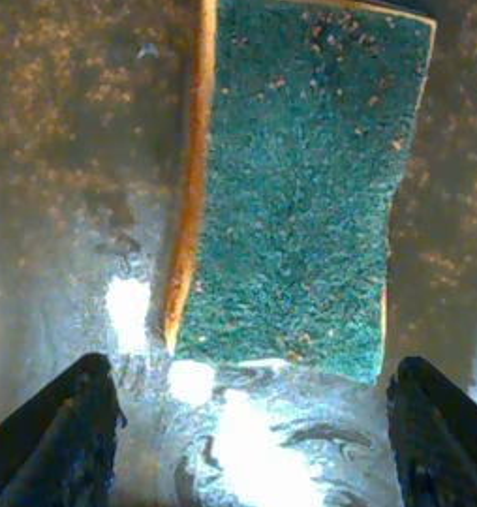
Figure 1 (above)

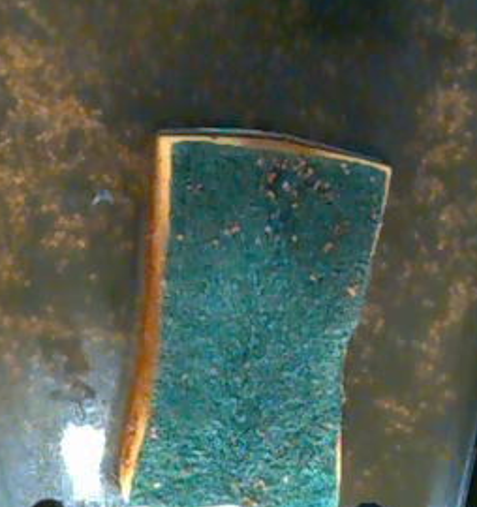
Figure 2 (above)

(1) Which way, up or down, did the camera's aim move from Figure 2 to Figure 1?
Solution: down
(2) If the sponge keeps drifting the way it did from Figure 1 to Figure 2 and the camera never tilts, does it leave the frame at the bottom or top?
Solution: bottom
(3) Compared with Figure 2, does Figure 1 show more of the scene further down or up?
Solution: down
